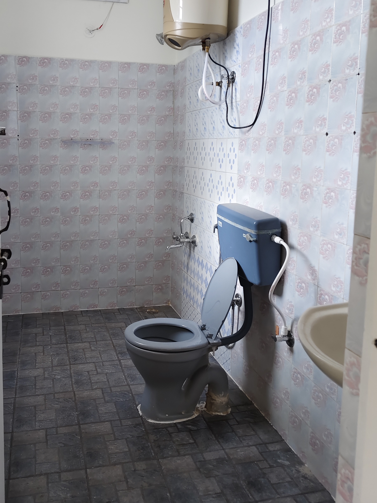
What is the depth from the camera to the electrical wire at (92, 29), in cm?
341.3
